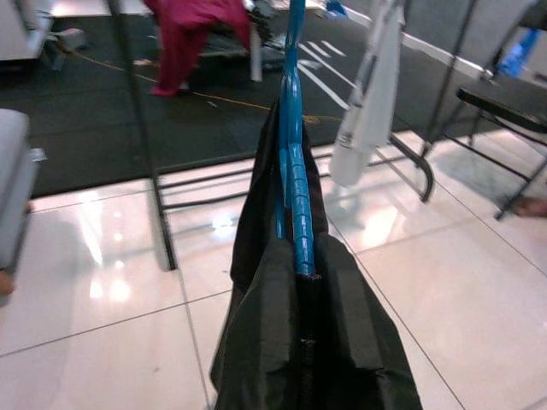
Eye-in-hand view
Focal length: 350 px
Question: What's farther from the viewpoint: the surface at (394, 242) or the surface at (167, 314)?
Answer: the surface at (394, 242)

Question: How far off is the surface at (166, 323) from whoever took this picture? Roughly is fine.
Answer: 0.89 m

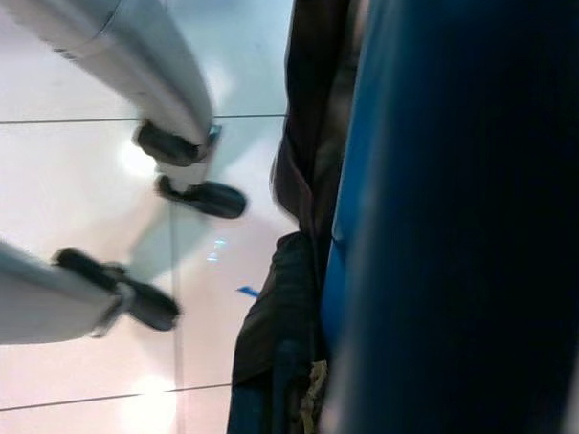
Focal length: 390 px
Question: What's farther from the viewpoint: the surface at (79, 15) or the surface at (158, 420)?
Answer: the surface at (158, 420)

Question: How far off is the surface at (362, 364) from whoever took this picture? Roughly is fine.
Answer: 0.09 m

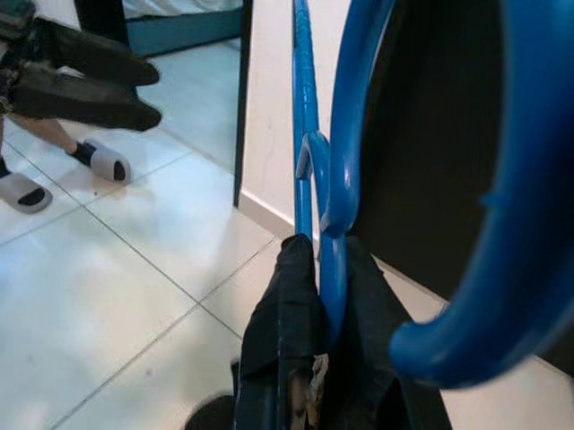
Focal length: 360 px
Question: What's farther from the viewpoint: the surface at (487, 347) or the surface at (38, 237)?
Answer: the surface at (38, 237)

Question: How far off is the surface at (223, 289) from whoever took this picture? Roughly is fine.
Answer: 0.95 m

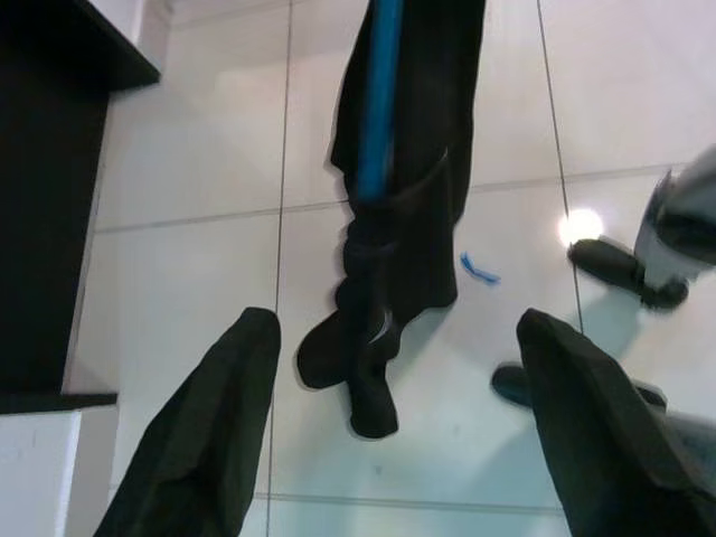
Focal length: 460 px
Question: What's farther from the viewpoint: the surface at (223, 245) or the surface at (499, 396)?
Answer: the surface at (223, 245)

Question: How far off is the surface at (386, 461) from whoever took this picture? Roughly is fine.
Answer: 0.72 m

